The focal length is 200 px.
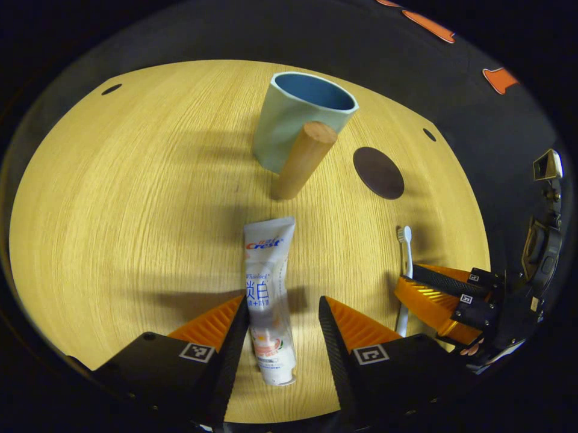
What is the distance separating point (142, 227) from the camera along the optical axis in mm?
148

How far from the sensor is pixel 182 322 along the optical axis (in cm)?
12.6

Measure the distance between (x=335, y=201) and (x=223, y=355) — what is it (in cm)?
20.0

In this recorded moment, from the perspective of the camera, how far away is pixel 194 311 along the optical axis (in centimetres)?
13.5

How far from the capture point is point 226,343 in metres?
0.077

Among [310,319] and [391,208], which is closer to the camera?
[310,319]

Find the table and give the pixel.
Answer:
[96,198]

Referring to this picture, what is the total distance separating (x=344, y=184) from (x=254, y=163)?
0.113 m

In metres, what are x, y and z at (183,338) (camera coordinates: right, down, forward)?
(-0.056, 0.074, 0.072)

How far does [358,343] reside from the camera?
74 mm

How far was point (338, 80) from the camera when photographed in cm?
35.5

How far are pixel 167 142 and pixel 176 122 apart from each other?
0.046 meters

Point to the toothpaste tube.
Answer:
(268,288)

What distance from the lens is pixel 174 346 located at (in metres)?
0.058

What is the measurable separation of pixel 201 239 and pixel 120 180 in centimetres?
14.1

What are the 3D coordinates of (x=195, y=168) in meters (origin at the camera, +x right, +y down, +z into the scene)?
(-0.102, -0.060, 0.187)

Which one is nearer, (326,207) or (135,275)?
(135,275)

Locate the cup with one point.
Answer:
[301, 117]

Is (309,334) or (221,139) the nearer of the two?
(309,334)

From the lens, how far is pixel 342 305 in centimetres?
12.1
